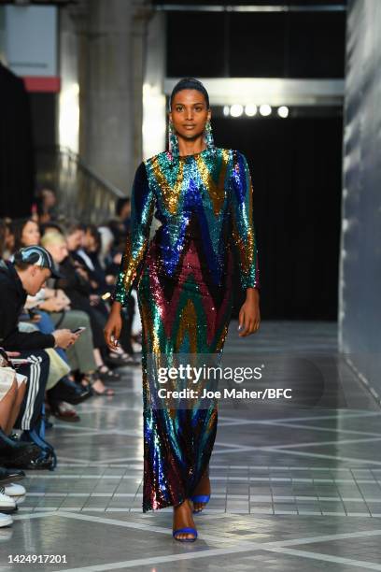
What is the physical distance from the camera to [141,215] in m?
6.07

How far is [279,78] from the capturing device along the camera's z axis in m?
23.1

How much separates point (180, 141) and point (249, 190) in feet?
1.18

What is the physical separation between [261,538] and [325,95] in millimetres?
17992

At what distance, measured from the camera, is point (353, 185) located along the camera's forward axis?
14.6 m

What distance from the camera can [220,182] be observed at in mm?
6004

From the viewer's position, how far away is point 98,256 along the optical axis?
15.2 m

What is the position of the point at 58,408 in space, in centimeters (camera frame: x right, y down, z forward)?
(-92, 85, 988)

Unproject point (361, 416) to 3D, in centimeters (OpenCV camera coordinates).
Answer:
(126, 96, 1045)

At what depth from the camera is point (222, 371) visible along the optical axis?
708 cm

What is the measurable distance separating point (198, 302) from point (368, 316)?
638cm

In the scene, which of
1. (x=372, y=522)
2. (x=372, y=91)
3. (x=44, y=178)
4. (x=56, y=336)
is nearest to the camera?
(x=372, y=522)

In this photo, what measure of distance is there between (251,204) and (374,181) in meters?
5.97

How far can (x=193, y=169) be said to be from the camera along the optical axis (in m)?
5.98

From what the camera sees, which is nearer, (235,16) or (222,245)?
(222,245)

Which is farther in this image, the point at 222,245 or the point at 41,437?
the point at 41,437

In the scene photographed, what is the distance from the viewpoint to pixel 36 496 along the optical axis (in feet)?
22.4

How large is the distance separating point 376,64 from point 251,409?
9.90 feet

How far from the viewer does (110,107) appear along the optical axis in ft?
74.0

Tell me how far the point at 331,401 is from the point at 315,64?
40.4ft

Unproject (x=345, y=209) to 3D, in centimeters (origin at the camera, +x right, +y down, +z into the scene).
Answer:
(174, -86, 1605)

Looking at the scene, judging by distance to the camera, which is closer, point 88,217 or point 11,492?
point 11,492

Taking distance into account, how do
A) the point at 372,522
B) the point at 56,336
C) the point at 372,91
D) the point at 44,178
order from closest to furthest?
the point at 372,522
the point at 56,336
the point at 372,91
the point at 44,178
